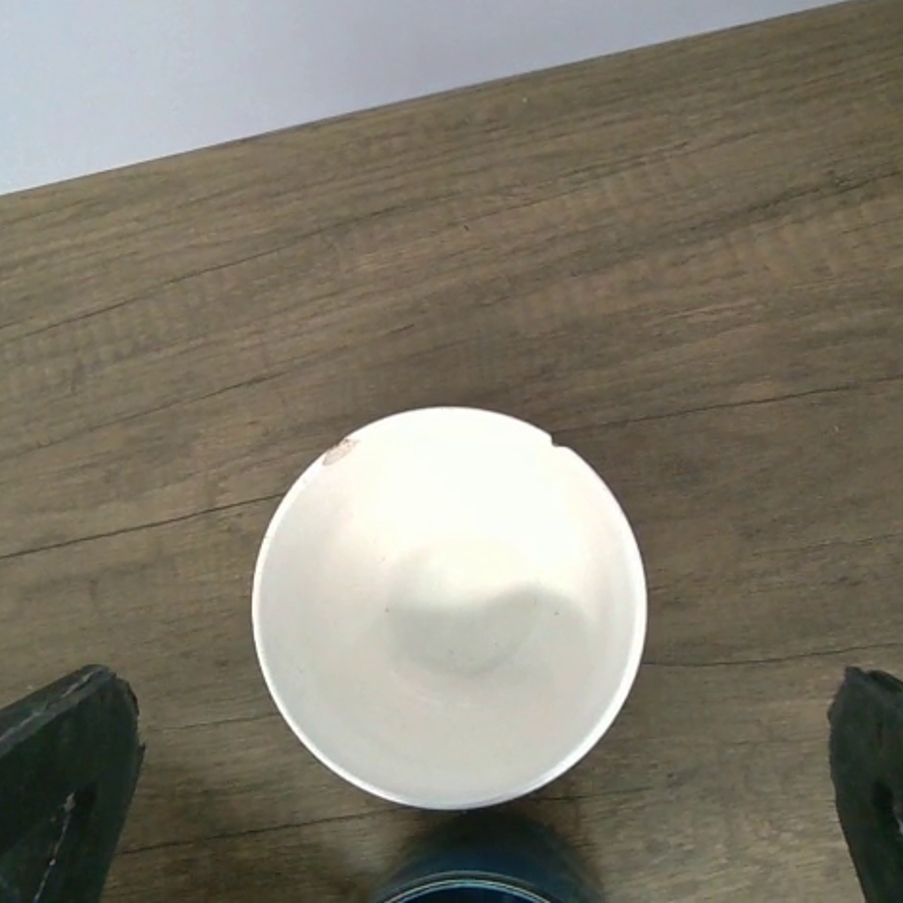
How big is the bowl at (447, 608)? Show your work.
Real size ≈ 11.5 cm
Opposite edges: (309, 748), (588, 468)
Size in the image = √((588 − 309)² + (748 − 468)²) = 395 px
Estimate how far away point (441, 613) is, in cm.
27.2
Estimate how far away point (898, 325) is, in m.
0.294
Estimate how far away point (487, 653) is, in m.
0.267
